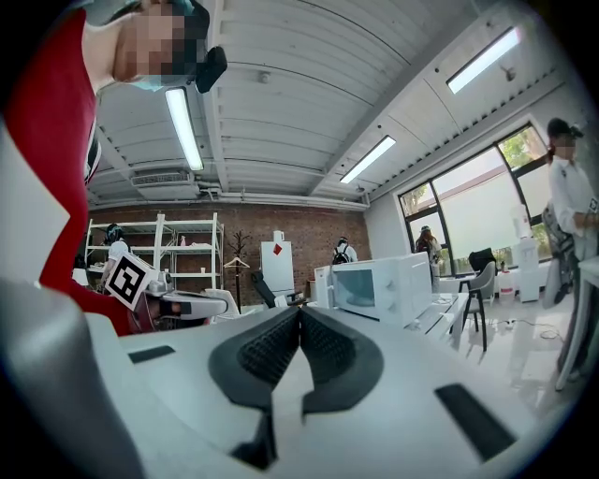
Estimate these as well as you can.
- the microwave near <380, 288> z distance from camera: 0.45 m
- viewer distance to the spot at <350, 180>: 2.41 m
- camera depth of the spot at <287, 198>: 2.90 m
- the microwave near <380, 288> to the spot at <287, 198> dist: 2.69 m
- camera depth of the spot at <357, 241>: 3.68 m
